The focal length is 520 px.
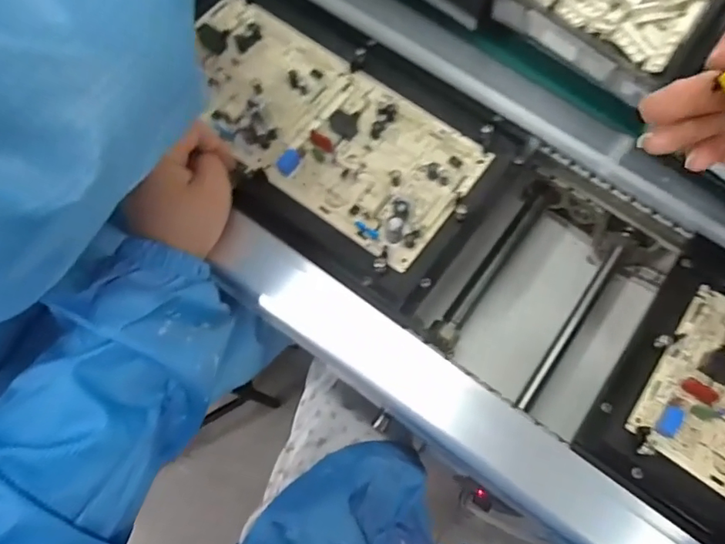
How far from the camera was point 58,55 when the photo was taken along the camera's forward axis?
22.0 cm

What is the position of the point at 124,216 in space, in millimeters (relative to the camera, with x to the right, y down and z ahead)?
(-149, -35, 336)

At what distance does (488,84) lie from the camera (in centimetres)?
43.7

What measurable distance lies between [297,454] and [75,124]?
440 millimetres

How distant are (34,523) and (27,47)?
0.746 ft

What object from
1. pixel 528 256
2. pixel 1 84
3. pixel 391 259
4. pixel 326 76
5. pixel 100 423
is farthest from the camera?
pixel 528 256

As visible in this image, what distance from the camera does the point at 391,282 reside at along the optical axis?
1.247ft

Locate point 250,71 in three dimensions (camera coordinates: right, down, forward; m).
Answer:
(-0.097, -0.174, 0.456)

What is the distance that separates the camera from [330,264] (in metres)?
0.382

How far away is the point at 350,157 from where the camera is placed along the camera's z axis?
0.422 metres

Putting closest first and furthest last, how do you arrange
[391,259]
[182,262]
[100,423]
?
[100,423] < [182,262] < [391,259]

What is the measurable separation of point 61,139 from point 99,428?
16.3cm

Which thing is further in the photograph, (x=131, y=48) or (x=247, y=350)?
(x=247, y=350)

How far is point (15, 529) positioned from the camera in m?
0.267

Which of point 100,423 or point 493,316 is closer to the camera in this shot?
point 100,423

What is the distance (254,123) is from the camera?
41.8 centimetres

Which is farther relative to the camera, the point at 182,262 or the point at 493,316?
the point at 493,316

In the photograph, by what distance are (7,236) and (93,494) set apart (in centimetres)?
15.2

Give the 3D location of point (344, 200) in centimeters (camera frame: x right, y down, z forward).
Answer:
(-1.3, -5.7, 41.2)

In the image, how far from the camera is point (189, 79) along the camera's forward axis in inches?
11.33

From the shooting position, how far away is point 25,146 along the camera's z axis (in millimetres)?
222

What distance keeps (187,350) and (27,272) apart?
0.107 metres

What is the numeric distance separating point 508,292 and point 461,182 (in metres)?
0.140
